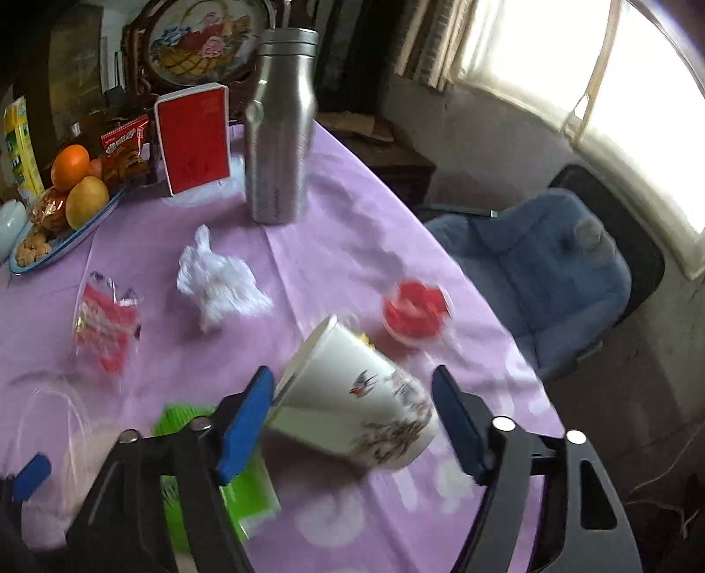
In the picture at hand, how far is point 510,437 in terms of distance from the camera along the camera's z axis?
6.2 centimetres

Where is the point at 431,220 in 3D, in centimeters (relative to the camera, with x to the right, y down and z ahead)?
(24.0, -24.8, 79.2)

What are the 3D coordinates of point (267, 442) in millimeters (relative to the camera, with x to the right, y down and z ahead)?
(-58, 94, 156)

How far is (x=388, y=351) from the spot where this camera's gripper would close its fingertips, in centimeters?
8.8

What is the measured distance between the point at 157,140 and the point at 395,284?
1.428ft

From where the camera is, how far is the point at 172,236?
0.833 feet

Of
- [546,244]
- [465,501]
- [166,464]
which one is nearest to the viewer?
[166,464]

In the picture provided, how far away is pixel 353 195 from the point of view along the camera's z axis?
1.081 feet

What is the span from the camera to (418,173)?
1.146 m

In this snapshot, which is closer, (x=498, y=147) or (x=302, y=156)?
(x=302, y=156)

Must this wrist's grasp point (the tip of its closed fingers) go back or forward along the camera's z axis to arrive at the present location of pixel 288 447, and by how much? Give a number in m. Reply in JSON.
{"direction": "forward", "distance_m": 0.028}

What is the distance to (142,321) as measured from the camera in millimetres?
187

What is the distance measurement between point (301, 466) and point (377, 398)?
0.083 meters

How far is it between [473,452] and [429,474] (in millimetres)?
117

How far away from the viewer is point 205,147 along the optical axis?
0.281 meters

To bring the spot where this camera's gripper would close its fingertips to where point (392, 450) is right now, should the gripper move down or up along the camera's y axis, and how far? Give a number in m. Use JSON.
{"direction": "down", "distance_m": 0.041}

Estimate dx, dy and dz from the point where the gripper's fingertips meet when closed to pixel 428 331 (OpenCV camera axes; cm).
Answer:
(5.5, -1.3, 6.8)

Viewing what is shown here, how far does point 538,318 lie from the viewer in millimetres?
601

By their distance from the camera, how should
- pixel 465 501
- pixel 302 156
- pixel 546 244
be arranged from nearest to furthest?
pixel 465 501 < pixel 302 156 < pixel 546 244

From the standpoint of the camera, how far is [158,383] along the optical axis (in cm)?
16.1

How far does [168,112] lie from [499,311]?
0.800m

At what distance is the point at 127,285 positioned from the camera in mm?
205

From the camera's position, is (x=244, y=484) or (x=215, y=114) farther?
(x=215, y=114)

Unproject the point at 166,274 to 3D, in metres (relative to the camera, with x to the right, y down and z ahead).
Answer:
(-0.186, -0.025, 0.221)

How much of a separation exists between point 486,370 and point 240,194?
348 mm

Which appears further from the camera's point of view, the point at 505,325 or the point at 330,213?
the point at 505,325

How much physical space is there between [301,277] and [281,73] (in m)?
0.193
